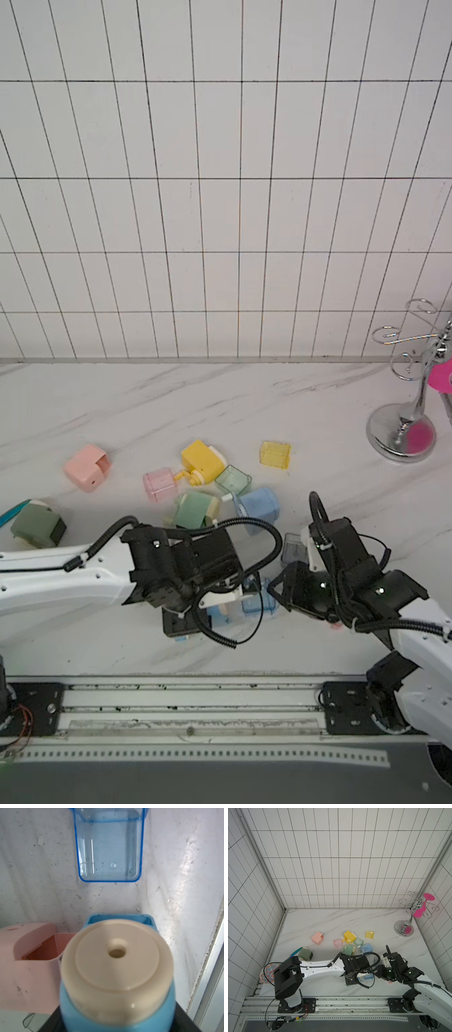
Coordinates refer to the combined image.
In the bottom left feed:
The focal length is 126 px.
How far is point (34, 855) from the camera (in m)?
0.124
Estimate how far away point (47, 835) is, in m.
0.118
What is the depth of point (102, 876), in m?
0.123
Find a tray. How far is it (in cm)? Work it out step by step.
Position in the image: (109, 846)
Edges: (75, 845), (142, 845)
Size in the image = 142 − 75 = 67 px
True size ≈ 6.2 cm
Distance = focal length × true size / size in the image = 126 × 6.2 / 67 = 11.7 cm
